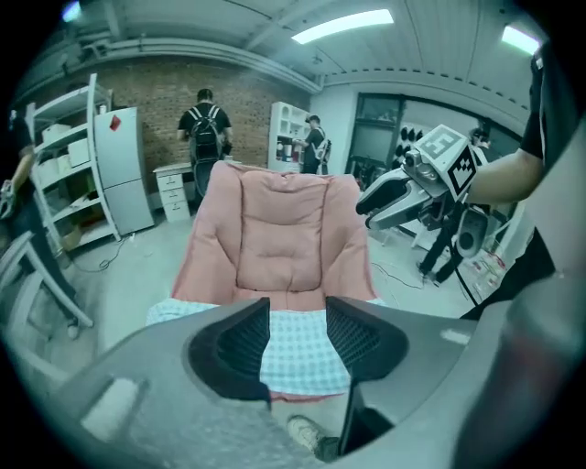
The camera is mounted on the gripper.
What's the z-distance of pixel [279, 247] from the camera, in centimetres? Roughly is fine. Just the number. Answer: 58
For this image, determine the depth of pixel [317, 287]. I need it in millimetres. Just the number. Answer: 541
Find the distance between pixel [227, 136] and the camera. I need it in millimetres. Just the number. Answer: 1299
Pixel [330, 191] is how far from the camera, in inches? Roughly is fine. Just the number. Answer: 23
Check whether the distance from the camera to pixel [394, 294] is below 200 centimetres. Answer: yes
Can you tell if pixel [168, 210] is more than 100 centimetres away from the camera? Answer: yes
